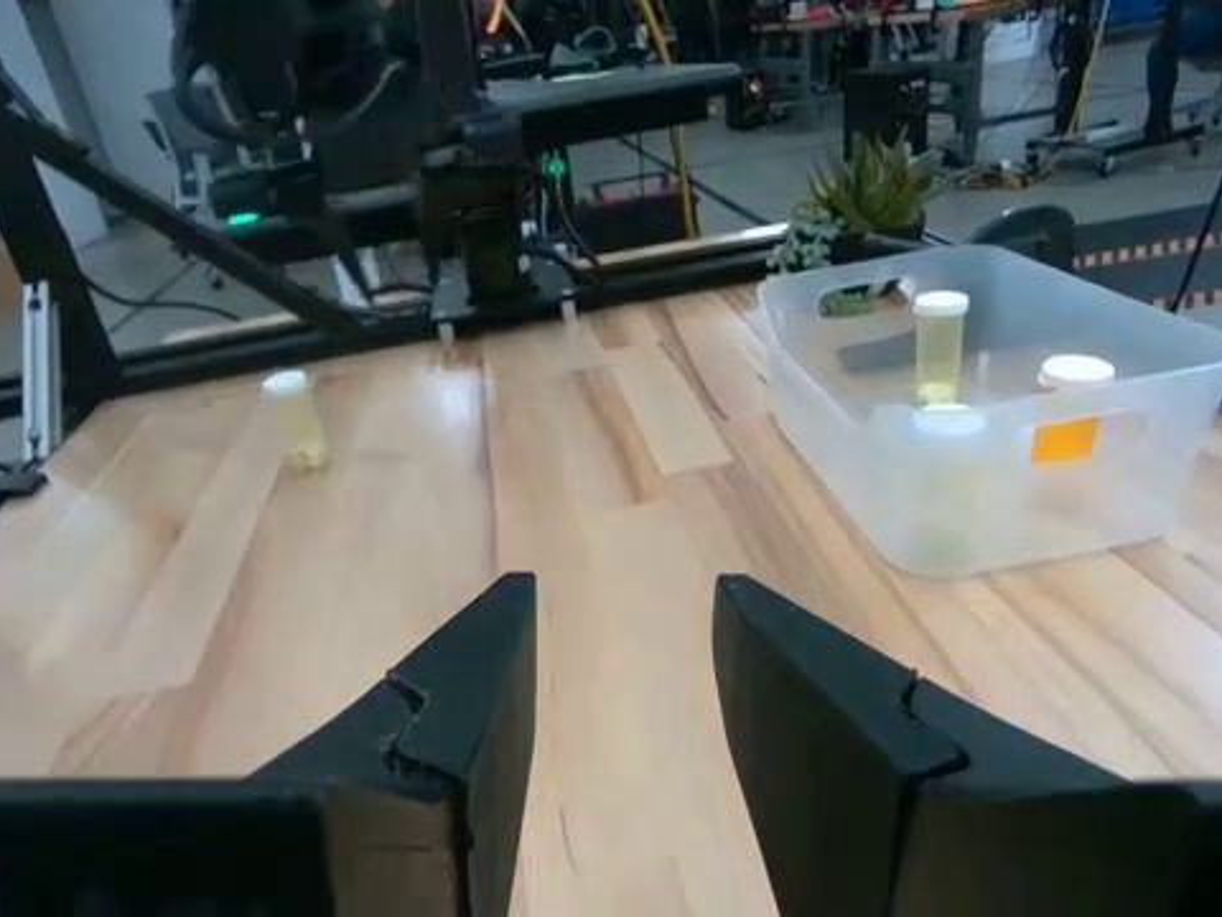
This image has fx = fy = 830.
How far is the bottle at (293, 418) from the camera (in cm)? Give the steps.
True size ~ 6.4 cm
Opposite edges: (283, 374), (306, 470)
Size in pixels = sqrt((306 - 283)**2 + (470 - 374)**2) = 99 px
Distance = focal length * true size / size in pixels = 830 * 6.4 / 99 = 53.7 cm
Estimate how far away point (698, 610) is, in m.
0.354
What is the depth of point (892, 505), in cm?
34.2
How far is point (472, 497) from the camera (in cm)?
46.9
